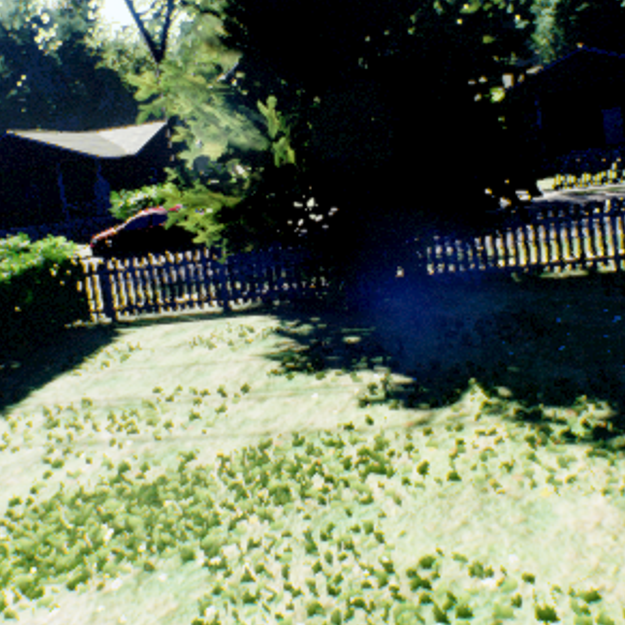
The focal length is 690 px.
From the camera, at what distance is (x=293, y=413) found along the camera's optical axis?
8.10 m

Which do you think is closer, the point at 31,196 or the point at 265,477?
the point at 265,477

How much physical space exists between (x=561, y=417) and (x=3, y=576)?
497cm

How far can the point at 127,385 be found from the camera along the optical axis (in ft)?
32.9

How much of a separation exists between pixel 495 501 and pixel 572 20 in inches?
2196

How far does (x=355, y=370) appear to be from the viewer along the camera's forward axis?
30.4ft

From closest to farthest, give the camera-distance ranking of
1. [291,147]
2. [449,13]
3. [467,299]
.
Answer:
[449,13]
[291,147]
[467,299]

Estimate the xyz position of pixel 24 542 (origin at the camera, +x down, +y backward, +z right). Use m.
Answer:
(1.82, -6.00, -2.37)

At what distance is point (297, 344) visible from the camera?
1087 cm

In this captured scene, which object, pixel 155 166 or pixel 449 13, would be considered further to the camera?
pixel 155 166

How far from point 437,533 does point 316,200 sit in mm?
6670

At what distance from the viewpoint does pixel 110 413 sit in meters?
8.76

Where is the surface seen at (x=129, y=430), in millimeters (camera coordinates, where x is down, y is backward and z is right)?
(1282, -8202, -2103)

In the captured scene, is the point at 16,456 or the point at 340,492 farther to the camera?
the point at 16,456

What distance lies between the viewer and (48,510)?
6573mm

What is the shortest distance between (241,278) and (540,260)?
19.1 feet

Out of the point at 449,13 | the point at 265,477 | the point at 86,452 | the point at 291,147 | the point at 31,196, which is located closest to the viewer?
the point at 265,477

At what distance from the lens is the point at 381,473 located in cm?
638

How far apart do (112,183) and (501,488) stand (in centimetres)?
4208

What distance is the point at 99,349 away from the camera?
12.1 meters

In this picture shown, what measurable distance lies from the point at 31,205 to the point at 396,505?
161 ft

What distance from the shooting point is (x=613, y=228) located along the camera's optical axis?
41.0ft

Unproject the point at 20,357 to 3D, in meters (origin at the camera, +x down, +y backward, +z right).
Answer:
(0.68, -12.01, -5.02)
